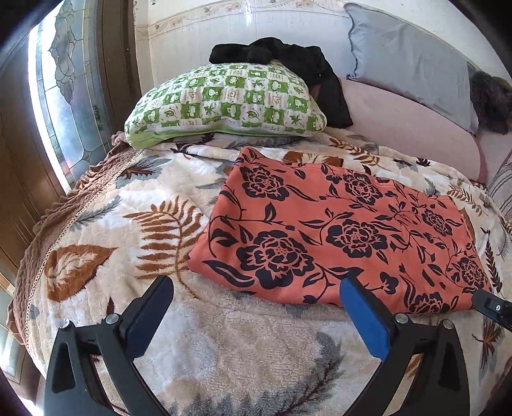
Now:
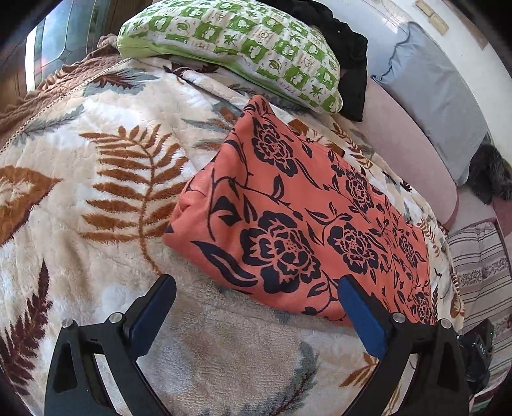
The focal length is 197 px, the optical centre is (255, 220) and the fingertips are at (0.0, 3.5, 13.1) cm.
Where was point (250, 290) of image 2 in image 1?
[252, 289]
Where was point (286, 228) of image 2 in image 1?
[276, 239]
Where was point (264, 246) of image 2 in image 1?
[258, 255]
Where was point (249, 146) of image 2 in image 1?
[240, 190]
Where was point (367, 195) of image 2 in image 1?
[372, 188]
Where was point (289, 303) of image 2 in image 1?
[287, 294]
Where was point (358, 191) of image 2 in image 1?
[361, 188]
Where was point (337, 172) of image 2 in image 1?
[333, 180]
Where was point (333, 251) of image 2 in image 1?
[332, 246]
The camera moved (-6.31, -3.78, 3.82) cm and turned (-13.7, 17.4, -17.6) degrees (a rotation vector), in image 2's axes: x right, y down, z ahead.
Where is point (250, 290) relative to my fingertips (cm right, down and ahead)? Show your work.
In image 1: (252, 289)
Lens distortion: small
Without the rotation = (252, 289) rotated by (13.7, -17.4, 17.6) degrees = (178, 229)
Parallax in x = 178 - 250 = -72 px
Pixels from centre = 178 - 255 = -77 px
Depth = (focal length × move right - pixels from centre × move ahead) / parallax = (197 × (-6.31) - (-77) × 3.82) / (-72) = (-1243.07 - (-294.14)) / (-72) = -948.93 / (-72) = 13.2 cm
Right of the camera ≈ -0.4 cm
Down from the camera ≈ 4.9 cm
Offset = (right, down, depth) - fingertips = (-0.4, 4.9, 13.2) - (0.0, 3.5, 13.1) = (-0.4, 1.4, 0.1) cm
Would closing now pinch that exact spot? maybe
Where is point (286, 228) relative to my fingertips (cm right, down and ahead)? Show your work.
In image 1: (276, 239)
Lens distortion: small
Without the rotation = (276, 239) rotated by (13.7, -17.4, 17.6) degrees = (217, 188)
Parallax in x = 217 - 286 = -69 px
Pixels from centre = 217 - 255 = -38 px
Depth = (focal length × move right - pixels from centre × move ahead) / parallax = (197 × (-6.31) - (-38) × 3.82) / (-69) = (-1243.07 - (-145.16)) / (-69) = -1097.91 / (-69) = 15.9 cm
Right of the camera = (x - centre x) × depth / focal length = (286 - 255) × 15.9 / 197 = 2.5 cm
Down from the camera = (y - centre y) × depth / focal length = (228 - 220) × 15.9 / 197 = 0.6 cm
Offset = (right, down, depth) - fingertips = (2.5, 0.6, 15.9) - (0.0, 3.5, 13.1) = (2.5, -2.9, 2.8) cm
Would closing now pinch that exact spot? no
